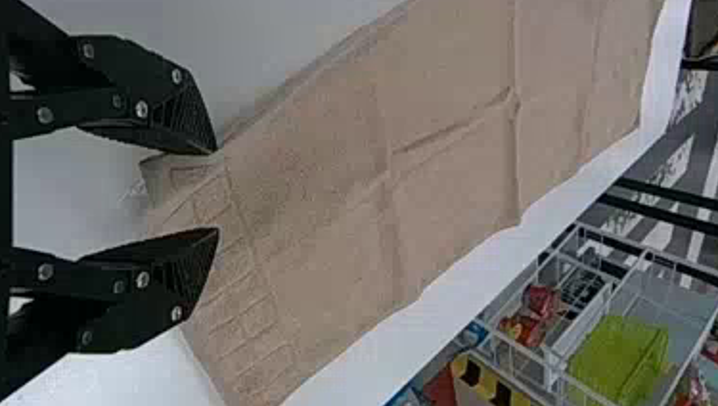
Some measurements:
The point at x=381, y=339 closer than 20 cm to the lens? nope
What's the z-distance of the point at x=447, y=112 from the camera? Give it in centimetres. 42.5
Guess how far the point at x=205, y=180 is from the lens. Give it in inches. 11.5
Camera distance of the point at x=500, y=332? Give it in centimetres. 149.3
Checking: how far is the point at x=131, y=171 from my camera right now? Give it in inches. 10.3
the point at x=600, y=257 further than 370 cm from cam nope
